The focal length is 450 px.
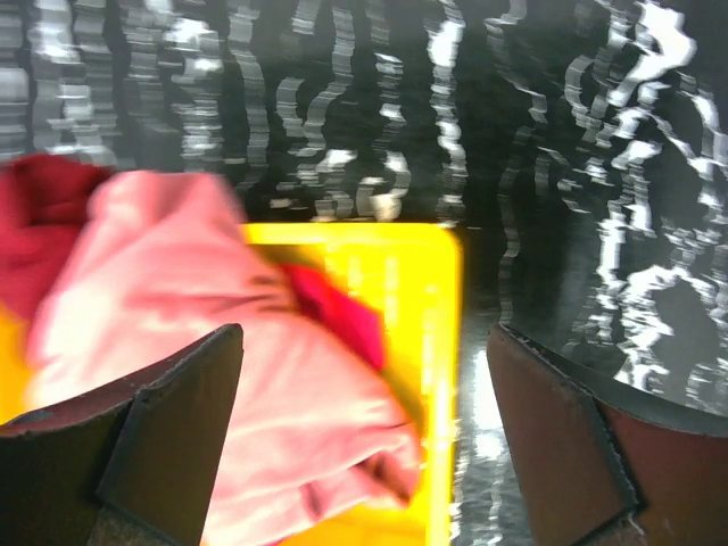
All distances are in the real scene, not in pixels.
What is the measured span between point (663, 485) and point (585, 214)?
0.801 ft

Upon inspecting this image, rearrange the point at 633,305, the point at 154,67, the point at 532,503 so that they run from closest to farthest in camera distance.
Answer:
1. the point at 532,503
2. the point at 633,305
3. the point at 154,67

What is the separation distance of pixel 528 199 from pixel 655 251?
8.2 cm

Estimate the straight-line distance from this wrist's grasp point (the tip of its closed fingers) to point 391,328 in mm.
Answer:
166

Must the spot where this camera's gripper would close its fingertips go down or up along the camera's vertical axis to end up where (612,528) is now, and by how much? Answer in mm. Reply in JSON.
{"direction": "down", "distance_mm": 24}

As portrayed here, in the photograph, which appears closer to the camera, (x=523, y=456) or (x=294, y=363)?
(x=523, y=456)

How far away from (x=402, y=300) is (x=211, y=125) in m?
0.196

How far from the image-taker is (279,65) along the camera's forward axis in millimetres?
316

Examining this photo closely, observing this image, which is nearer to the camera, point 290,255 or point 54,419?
point 54,419

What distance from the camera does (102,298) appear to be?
0.242m

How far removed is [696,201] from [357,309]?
0.218 m

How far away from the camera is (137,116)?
352 millimetres

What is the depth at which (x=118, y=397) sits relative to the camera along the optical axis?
0.282 ft

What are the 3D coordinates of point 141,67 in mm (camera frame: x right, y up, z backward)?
(-178, 165, -346)

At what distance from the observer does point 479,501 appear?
12.54 inches

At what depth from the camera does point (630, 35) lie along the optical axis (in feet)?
0.847

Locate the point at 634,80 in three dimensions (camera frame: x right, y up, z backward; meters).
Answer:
(0.157, 0.117, -0.261)

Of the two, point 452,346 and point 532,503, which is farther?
point 452,346

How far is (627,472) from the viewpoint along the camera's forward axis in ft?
0.230

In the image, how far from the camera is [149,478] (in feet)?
0.284

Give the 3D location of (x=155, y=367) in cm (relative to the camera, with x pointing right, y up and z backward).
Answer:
(-5.0, -2.1, -10.4)

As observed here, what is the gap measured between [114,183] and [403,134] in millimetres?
181

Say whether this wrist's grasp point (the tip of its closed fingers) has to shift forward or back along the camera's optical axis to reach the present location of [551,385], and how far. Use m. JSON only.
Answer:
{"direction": "back", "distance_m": 0.050}

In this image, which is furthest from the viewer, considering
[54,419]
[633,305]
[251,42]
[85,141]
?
[85,141]

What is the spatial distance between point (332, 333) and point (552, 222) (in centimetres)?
16.0

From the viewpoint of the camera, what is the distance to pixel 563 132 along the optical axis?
10.78 inches

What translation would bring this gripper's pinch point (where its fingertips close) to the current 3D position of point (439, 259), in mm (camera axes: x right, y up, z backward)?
(40, 29, -94)
